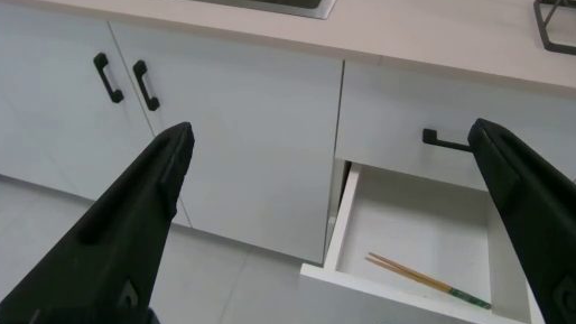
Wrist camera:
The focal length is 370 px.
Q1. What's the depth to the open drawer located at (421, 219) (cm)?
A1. 77.1 centimetres

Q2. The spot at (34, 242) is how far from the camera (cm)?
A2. 114.1 centimetres

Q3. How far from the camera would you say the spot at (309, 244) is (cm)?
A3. 89.3 centimetres

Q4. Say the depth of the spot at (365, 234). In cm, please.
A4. 75.3 centimetres

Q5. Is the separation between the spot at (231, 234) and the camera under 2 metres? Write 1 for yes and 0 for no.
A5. 1

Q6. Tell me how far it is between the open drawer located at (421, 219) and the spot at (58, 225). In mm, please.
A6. 1071 millimetres

